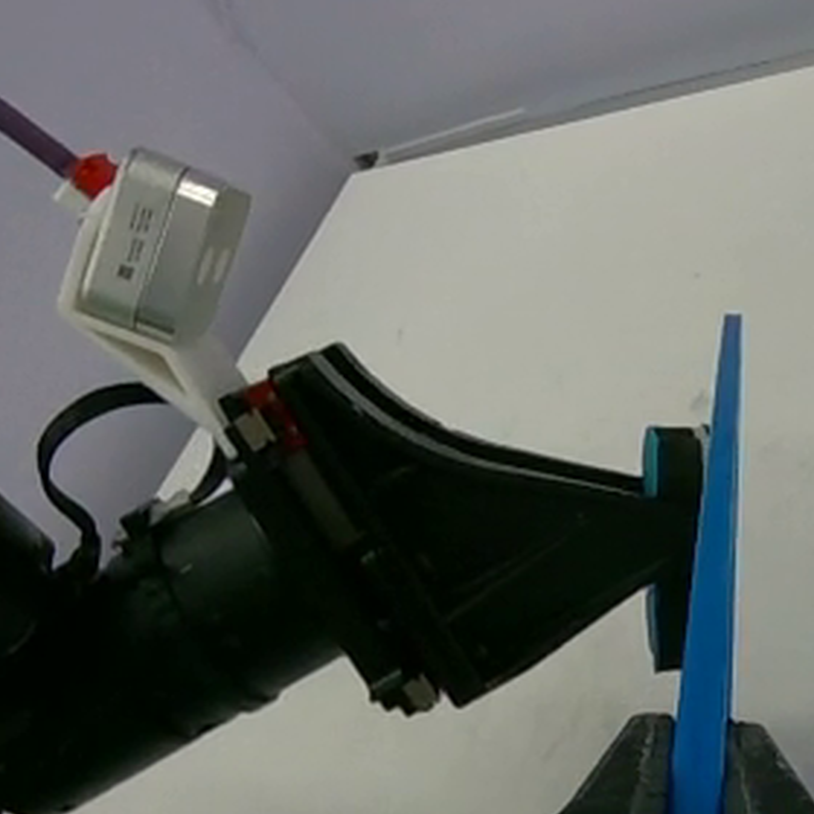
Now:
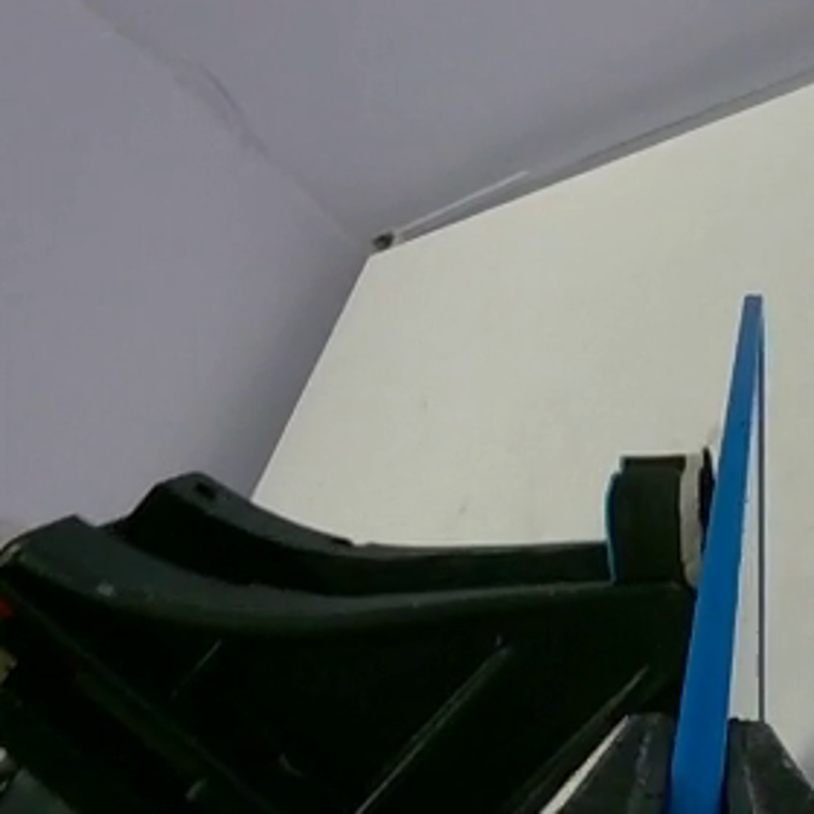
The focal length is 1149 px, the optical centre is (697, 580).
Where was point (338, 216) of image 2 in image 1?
[323, 128]
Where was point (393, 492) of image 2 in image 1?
hidden
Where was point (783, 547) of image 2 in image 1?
[757, 522]
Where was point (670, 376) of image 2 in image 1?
[656, 338]
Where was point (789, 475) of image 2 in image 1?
[769, 451]
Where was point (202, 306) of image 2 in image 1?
hidden
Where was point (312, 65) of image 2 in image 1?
out of view
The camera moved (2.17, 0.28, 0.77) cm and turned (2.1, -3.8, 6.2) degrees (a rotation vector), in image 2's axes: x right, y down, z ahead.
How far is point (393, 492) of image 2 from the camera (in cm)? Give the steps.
Match in image 1: hidden, so can't triangulate
Depth by eye ~ 75.3 cm
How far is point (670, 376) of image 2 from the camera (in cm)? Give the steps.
Match in image 1: (656, 338)
Lens distortion: small
With the camera's turn undone = (656, 338) rotated by (-2.1, 3.8, -6.2) degrees = (709, 383)
Shift in x = 709 - 670 = 39 px
Pixels from centre = 709 - 697 = 12 px
Depth = (focal length * move right - pixels from centre * move ahead) / shift = (1149 * 2.17 - 12 * 0.77) / 39 = (2493.33 - 9.24) / 39 = 2484.09 / 39 = 63.7 cm
